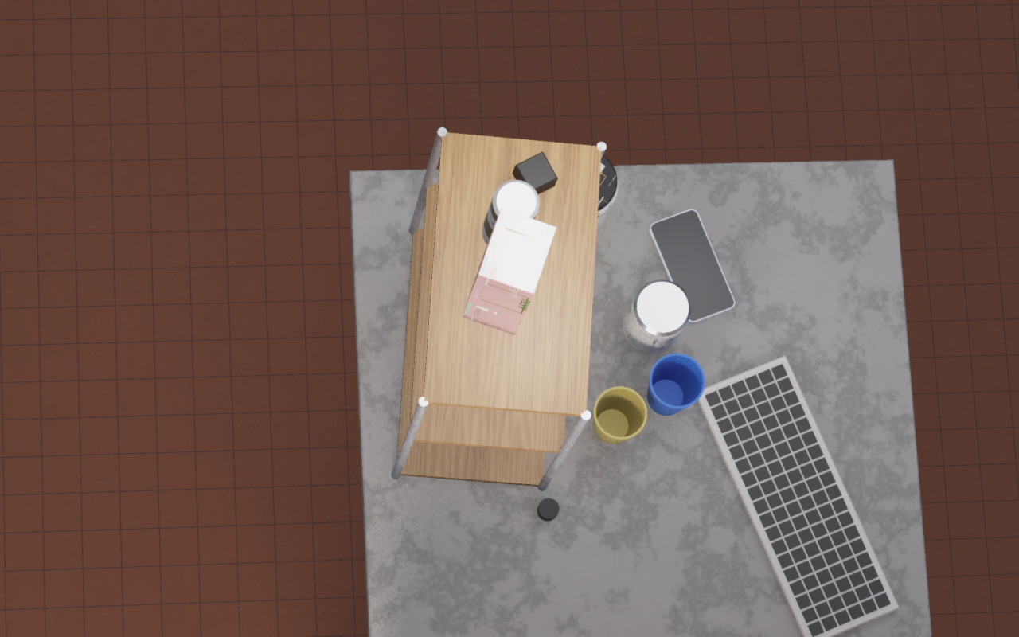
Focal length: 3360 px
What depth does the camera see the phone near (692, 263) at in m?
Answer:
about 4.38 m
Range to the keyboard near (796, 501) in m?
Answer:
about 4.31 m
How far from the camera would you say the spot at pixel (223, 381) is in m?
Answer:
about 5.20 m
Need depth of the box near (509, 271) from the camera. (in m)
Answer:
about 3.70 m
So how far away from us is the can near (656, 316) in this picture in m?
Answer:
about 4.26 m
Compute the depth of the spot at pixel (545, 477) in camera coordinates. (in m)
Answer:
about 4.22 m
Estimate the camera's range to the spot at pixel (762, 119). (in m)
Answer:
about 5.39 m
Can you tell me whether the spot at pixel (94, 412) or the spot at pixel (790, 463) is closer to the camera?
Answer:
the spot at pixel (790, 463)
